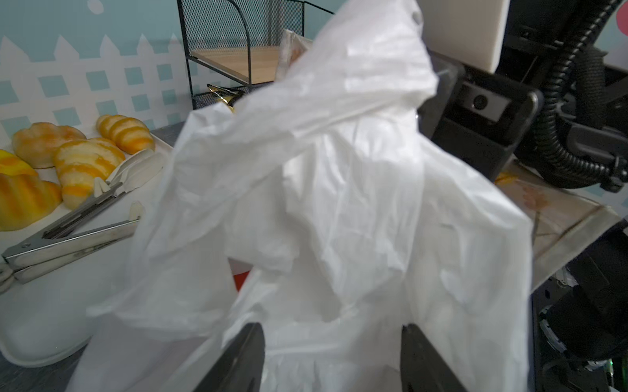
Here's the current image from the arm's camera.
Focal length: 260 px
Given the surface at x=55, y=299 and the surface at x=451, y=361, return the one closer to the camera.
Answer:
The surface at x=451, y=361 is nearer the lens.
Looking at this photo, what's the depth of the surface at x=64, y=15? [centimetres]
Answer:
42.3 centimetres or so.
How far is the surface at x=560, y=191 from the surface at x=34, y=48? [centimetres]
Answer:
Just about 66.2 centimetres.
From the camera, how far is the surface at x=34, y=48? [centimetres]
Answer:
41.5 centimetres, roughly.
Roughly how far is the surface at x=346, y=81 from the surface at x=606, y=213 in the actual scene? [centimetres]
Answer:
I'd say 19.5 centimetres.
